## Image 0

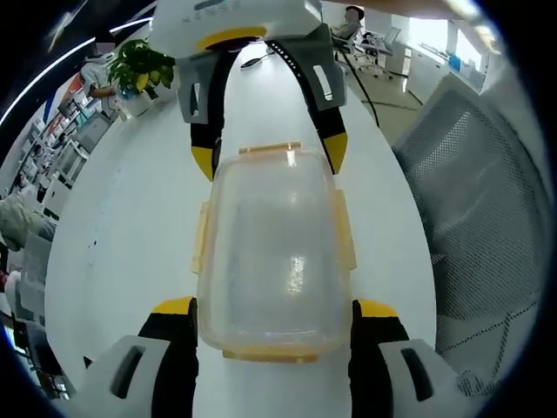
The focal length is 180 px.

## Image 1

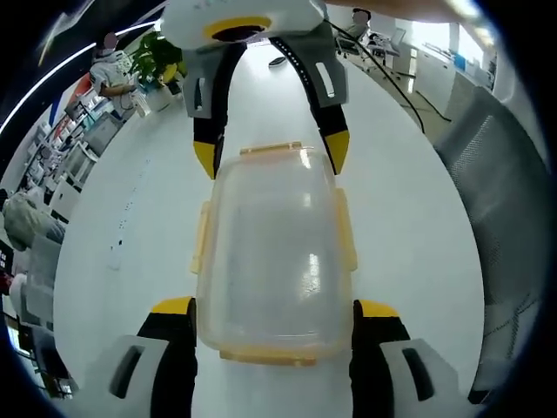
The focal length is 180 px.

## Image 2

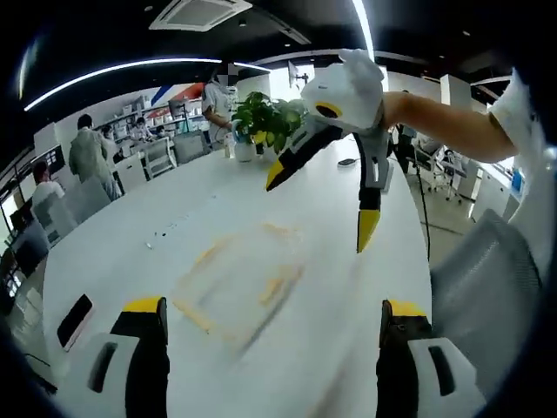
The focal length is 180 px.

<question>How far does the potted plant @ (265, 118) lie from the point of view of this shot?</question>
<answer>663 mm.</answer>
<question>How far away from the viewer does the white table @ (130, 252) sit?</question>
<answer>352 mm.</answer>
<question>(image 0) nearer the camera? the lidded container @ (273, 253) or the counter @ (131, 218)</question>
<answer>The lidded container.</answer>
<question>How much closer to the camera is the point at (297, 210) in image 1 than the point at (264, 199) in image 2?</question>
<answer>354 mm.</answer>
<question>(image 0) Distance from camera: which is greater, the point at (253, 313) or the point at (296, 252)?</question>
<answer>The point at (296, 252).</answer>
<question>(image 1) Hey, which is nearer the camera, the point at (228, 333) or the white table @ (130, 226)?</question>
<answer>The point at (228, 333).</answer>
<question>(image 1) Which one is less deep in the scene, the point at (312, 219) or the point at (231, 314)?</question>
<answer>The point at (231, 314).</answer>
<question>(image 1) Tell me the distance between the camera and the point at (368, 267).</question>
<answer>168 mm.</answer>
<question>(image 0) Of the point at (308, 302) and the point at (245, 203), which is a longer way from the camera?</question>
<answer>The point at (245, 203).</answer>
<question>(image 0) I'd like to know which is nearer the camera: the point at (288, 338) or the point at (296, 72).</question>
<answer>The point at (296, 72).</answer>
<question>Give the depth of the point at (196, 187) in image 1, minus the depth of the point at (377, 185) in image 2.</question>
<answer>98 mm.</answer>
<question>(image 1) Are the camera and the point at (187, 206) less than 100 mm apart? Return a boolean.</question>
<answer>False</answer>
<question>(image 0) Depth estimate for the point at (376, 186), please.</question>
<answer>219 mm.</answer>
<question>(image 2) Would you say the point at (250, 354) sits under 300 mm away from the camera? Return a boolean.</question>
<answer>True</answer>
